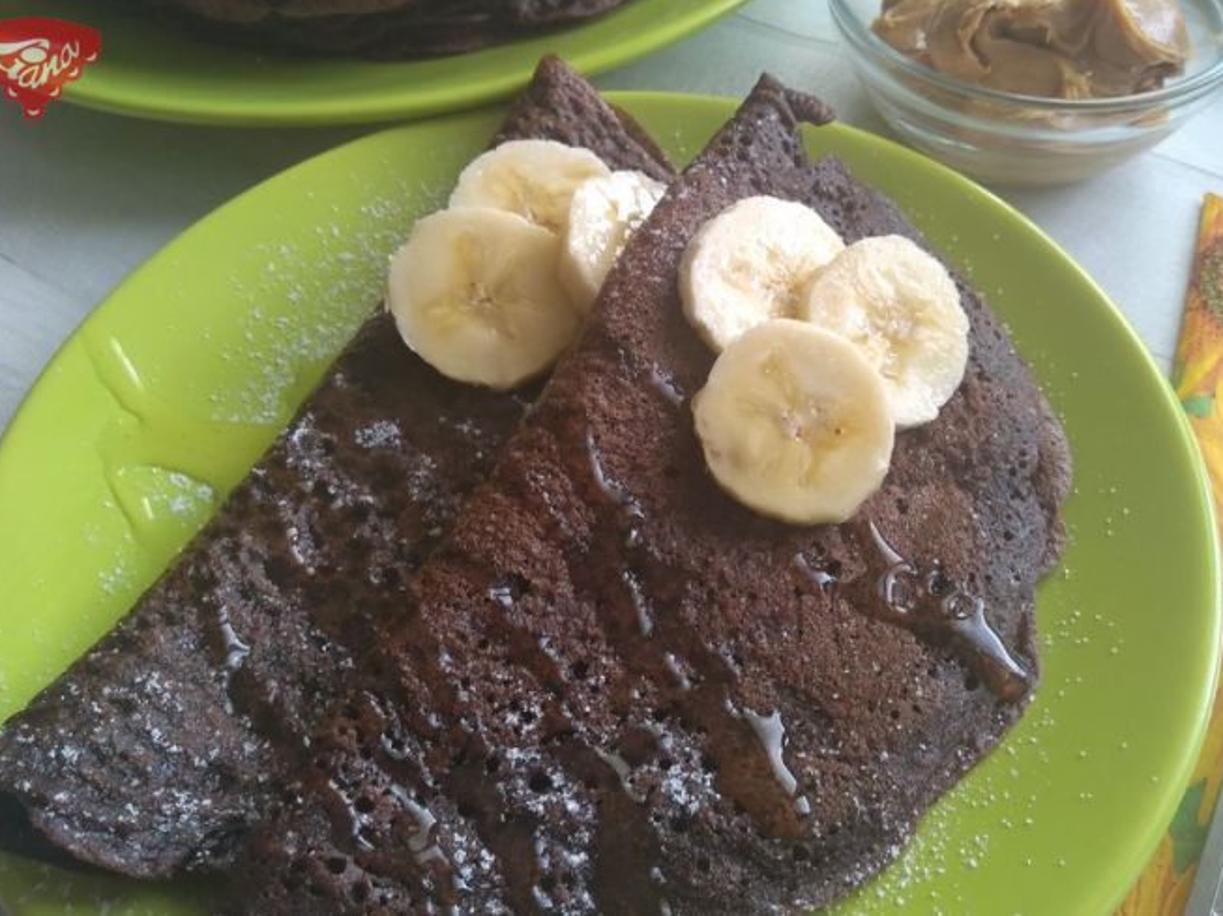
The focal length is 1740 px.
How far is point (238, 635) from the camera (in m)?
0.283
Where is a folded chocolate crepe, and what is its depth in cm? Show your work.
Location: (268, 598)
Endpoints: (66, 856), (628, 120)
Size in the image = sqrt((628 - 66)**2 + (856 - 120)**2) = 926 px
True size ~ 15.1 cm
Depth = focal length * true size / size in the image = 1740 * 15.1 / 926 = 28.4 cm
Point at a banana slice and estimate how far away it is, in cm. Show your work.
Location: (795, 422)
Endpoints: (736, 339), (856, 508)
Size in the image = sqrt((856 - 736)**2 + (508 - 339)**2) = 207 px
True size ~ 3.3 cm
Depth = focal length * true size / size in the image = 1740 * 3.3 / 207 = 27.7 cm
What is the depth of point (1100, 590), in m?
0.305
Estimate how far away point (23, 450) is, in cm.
30.0
